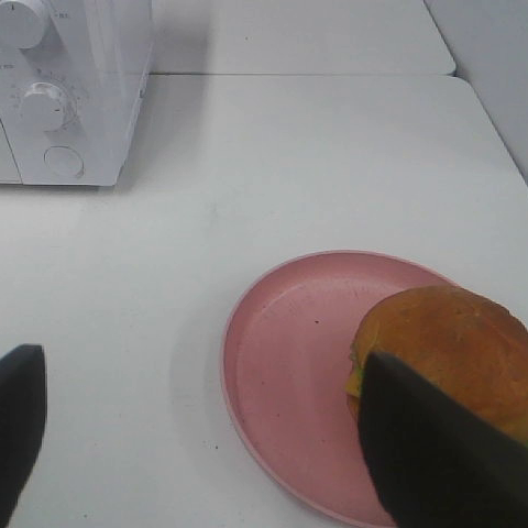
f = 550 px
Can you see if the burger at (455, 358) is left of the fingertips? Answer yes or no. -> No
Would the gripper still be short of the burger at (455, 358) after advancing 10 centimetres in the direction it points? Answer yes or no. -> Yes
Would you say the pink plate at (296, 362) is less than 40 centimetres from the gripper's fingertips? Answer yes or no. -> Yes
